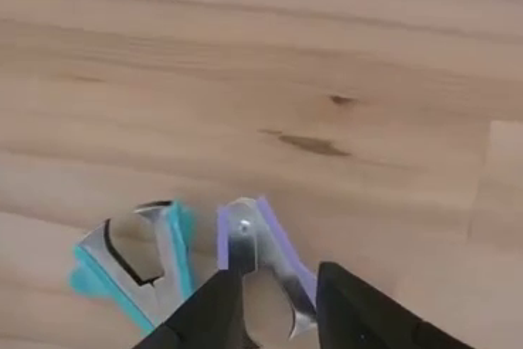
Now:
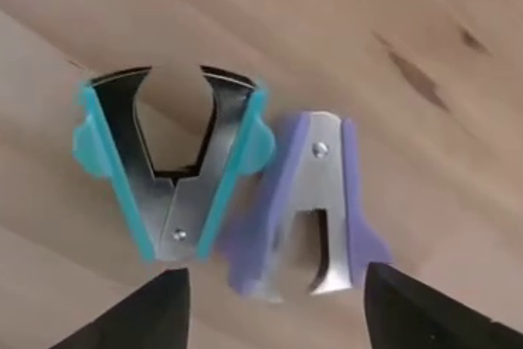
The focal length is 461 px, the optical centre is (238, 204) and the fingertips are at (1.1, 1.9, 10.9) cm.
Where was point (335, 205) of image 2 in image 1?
[275, 260]
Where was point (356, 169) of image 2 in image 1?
[279, 229]
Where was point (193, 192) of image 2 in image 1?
[165, 286]
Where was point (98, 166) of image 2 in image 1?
[93, 291]
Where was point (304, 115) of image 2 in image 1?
[223, 207]
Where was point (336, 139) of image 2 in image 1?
[256, 213]
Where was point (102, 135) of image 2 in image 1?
[94, 270]
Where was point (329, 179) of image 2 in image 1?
[262, 243]
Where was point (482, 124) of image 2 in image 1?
[388, 152]
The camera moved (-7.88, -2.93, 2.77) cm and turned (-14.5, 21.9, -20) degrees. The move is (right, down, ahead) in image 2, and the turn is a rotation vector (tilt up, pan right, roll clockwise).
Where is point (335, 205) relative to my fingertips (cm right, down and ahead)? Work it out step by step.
In image 1: (275, 260)
Lens distortion: small
With the camera's turn undone = (275, 260) rotated by (14.5, -21.9, 20) degrees = (95, 121)
Shift in x = 95 − 335 = -240 px
Pixels from centre = 95 − 238 = -143 px
Depth = (focal length × move right − pixels from centre × move ahead) ÷ shift = (461 × (-7.88) − (-143) × 2.77) ÷ (-240) = (-3632.68 − (-396.11)) ÷ (-240) = -3236.57 ÷ (-240) = 13.5 cm
Right of the camera = (x − centre x) × depth ÷ focal length = (335 − 238) × 13.5 ÷ 461 = 2.8 cm
Down from the camera = (y − centre y) × depth ÷ focal length = (205 − 204) × 13.5 ÷ 461 = 0.0 cm
From the fingertips = (right, down, depth) − fingertips = (2.8, 0.0, 13.5) − (1.1, 1.9, 10.9) = (1.7, -1.9, 2.6) cm
Between the fingers? no
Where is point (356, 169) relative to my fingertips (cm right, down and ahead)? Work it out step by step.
In image 1: (279, 229)
Lens distortion: small
With the camera's turn undone = (279, 229) rotated by (14.5, -21.9, 20) degrees = (110, 92)
Shift in x = 110 − 356 = -246 px
Pixels from centre = 110 − 238 = -128 px
Depth = (focal length × move right − pixels from centre × move ahead) ÷ shift = (461 × (-7.88) − (-128) × 2.77) ÷ (-246) = (-3632.68 − (-354.56)) ÷ (-246) = -3278.12 ÷ (-246) = 13.3 cm
Right of the camera = (x − centre x) × depth ÷ focal length = (356 − 238) × 13.3 ÷ 461 = 3.4 cm
Down from the camera = (y − centre y) × depth ÷ focal length = (169 − 204) × 13.3 ÷ 461 = -1.0 cm
From the fingertips = (right, down, depth) − fingertips = (3.4, -1.0, 13.3) − (1.1, 1.9, 10.9) = (2.3, -2.9, 2.4) cm
Between the fingers? no
